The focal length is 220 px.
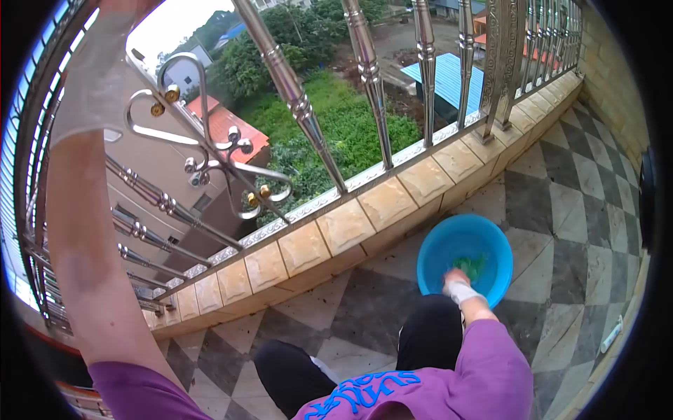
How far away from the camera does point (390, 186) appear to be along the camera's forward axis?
66.7 cm

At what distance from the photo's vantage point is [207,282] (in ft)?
2.331

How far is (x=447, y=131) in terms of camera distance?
0.550 m

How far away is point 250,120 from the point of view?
32.330 feet

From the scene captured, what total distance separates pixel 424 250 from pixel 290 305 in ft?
1.798

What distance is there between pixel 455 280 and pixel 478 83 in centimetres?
60.9

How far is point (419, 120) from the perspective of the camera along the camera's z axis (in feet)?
30.340

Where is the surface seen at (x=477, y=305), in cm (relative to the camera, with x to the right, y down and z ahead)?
(33.4, 23.5, 35.1)

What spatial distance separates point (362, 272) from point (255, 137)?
7458 millimetres

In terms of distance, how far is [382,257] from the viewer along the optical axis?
0.754 meters

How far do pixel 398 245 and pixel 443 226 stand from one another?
0.641 ft

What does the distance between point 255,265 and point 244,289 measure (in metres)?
0.096

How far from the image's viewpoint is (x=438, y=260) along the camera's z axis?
613 mm

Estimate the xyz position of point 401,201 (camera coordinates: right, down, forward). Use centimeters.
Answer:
(22.7, 0.4, 63.8)

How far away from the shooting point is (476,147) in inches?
24.37

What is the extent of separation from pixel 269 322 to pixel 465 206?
0.919m

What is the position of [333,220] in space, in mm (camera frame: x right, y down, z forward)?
(20, 64, 674)

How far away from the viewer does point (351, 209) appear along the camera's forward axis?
675 mm
